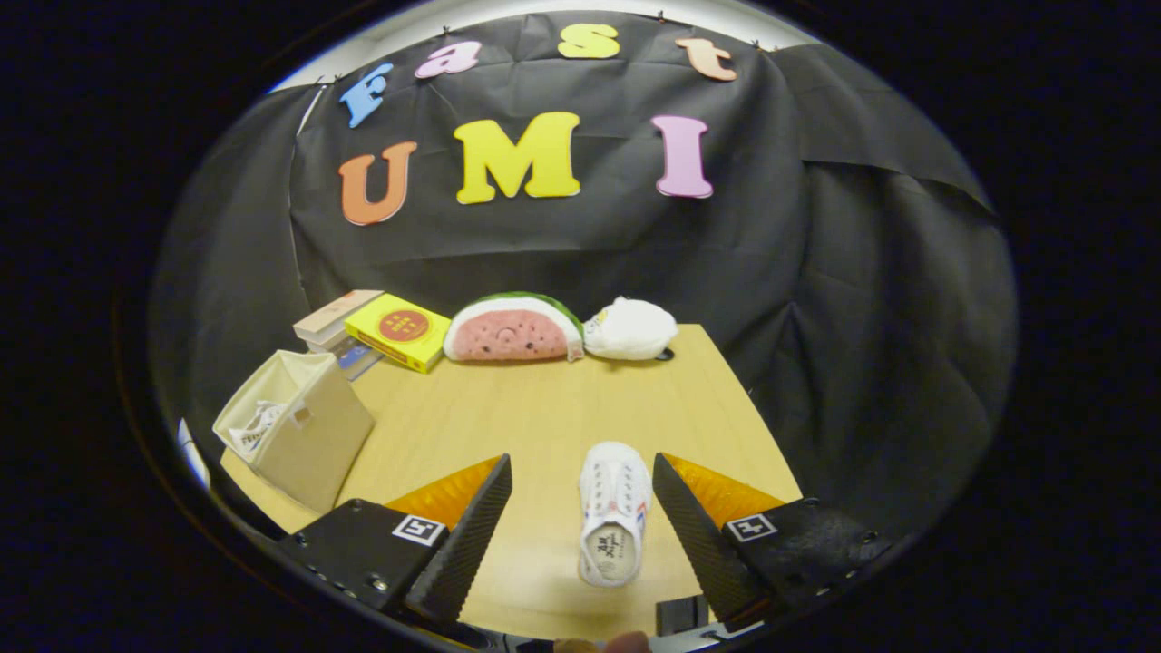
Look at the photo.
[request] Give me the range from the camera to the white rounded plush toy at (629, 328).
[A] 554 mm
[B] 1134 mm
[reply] A
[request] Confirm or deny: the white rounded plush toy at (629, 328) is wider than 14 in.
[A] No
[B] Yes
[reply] A
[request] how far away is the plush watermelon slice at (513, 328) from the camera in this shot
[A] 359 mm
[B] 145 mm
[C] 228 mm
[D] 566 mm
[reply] D
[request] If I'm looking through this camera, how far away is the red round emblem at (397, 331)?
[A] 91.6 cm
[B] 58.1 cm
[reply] B
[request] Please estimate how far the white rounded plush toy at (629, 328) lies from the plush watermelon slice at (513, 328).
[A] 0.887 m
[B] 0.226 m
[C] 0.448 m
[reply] B
